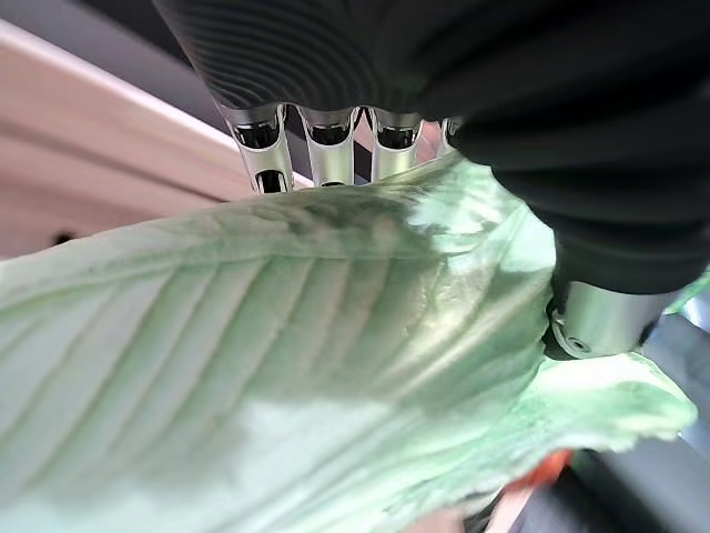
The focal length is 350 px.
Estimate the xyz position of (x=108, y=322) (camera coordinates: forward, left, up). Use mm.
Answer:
(72, 52, -7)

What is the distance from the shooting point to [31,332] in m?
0.067

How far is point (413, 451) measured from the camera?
0.298 ft

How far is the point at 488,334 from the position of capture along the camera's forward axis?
9.2 cm

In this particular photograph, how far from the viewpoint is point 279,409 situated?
0.257 feet

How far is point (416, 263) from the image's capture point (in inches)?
3.76

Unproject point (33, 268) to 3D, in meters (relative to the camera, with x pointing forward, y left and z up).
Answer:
(0.070, 0.066, 0.004)

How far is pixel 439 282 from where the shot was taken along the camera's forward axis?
9.6 centimetres

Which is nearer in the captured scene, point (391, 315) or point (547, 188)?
point (547, 188)

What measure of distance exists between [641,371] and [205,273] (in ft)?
0.460

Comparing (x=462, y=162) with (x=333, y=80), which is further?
(x=462, y=162)

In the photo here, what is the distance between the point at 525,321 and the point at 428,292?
0.094 feet

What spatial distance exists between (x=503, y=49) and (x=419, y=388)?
71mm

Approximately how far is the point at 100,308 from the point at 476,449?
3.95 inches

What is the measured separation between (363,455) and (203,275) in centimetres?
5.7

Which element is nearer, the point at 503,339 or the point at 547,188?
the point at 547,188

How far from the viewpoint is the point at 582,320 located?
3.52 inches

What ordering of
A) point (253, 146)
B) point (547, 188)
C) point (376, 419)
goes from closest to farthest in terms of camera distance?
point (547, 188) < point (376, 419) < point (253, 146)

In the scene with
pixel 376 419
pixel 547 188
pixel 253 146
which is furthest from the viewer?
pixel 253 146

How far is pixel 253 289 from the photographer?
3.21 inches

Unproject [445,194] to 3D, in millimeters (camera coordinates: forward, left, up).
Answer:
(112, -27, 30)

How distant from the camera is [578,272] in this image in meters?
0.080
